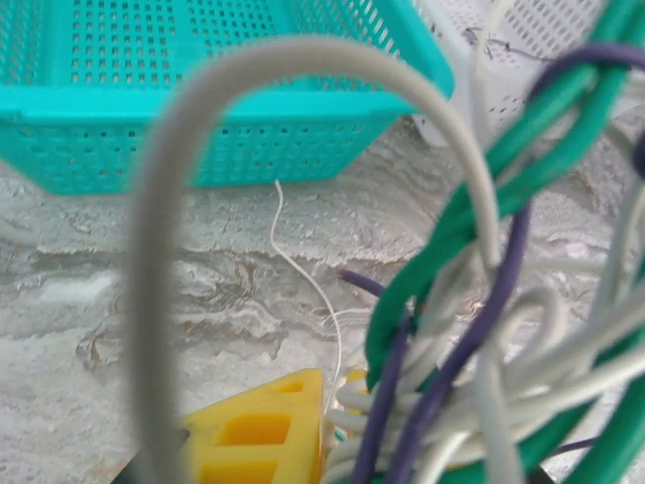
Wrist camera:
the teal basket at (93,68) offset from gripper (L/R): 7.0 inches left.
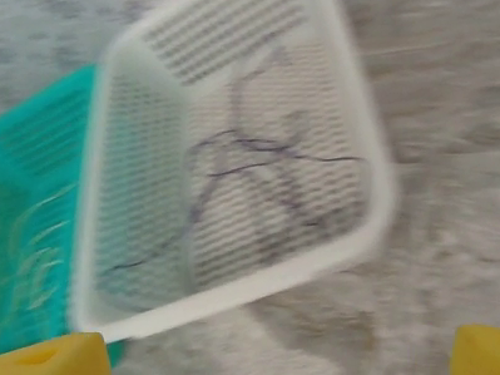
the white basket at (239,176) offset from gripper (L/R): 1.3 inches left.
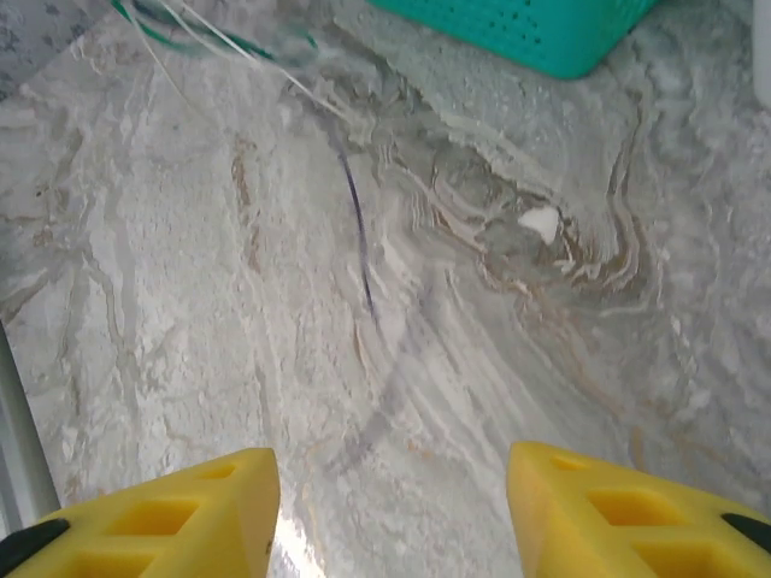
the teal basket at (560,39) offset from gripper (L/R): 3.5 inches right.
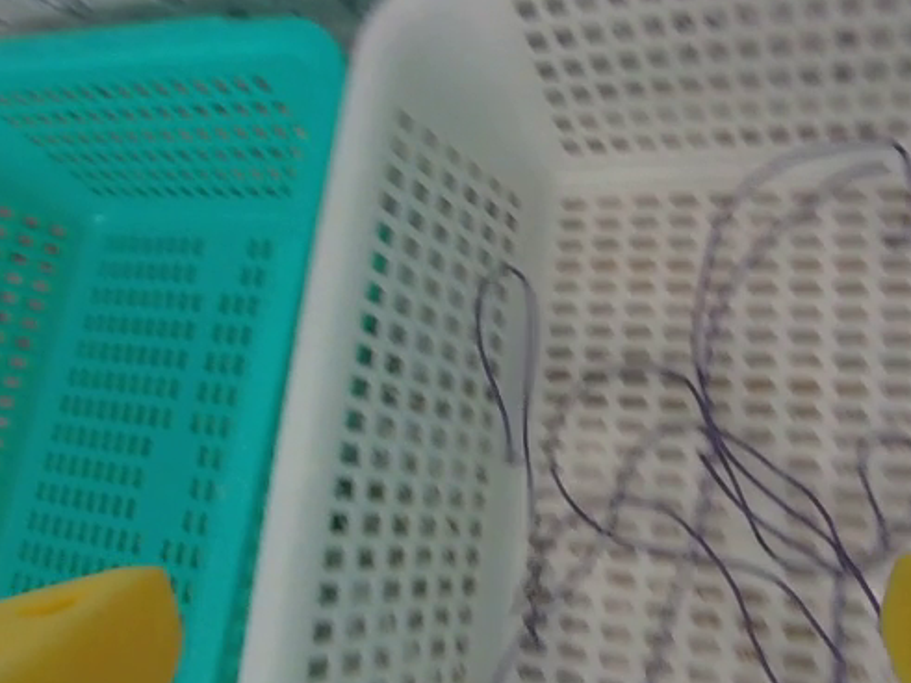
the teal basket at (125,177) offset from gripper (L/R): 8.1 inches left.
